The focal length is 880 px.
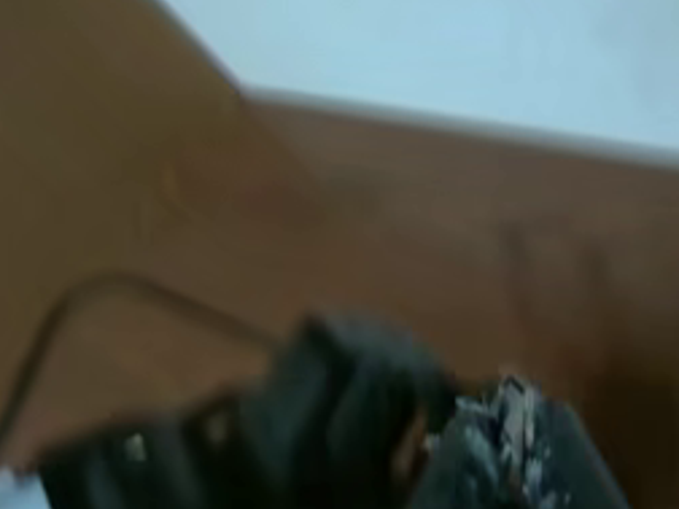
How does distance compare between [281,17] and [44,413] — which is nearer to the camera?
[281,17]

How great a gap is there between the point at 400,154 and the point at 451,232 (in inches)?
5.49

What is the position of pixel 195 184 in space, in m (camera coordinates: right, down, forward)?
(-0.166, -0.086, 1.085)

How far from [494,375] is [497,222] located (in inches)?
5.89

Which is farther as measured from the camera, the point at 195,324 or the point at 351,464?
the point at 195,324

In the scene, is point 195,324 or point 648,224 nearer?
point 648,224

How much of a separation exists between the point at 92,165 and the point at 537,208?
1.845 ft

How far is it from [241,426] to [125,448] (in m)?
0.05

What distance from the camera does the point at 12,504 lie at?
368 mm

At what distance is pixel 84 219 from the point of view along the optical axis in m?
1.08

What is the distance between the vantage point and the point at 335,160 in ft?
3.12

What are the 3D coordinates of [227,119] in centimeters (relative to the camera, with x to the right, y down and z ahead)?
(-13.6, -17.2, 113.2)

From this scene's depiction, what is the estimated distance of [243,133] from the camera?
1092 mm

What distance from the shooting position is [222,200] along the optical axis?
40.58 inches

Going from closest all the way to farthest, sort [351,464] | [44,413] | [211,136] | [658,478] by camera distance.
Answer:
1. [351,464]
2. [658,478]
3. [44,413]
4. [211,136]

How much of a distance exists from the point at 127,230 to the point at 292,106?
24.8cm

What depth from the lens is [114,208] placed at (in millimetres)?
1098

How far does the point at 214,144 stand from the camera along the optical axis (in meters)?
1.12

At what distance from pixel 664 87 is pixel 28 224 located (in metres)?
0.73

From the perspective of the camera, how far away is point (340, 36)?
0.87m

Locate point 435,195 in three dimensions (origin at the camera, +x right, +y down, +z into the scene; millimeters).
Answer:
(92, -57, 826)

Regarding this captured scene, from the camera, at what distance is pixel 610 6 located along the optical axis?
1.888 feet

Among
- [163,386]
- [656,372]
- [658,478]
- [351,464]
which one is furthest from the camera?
[163,386]
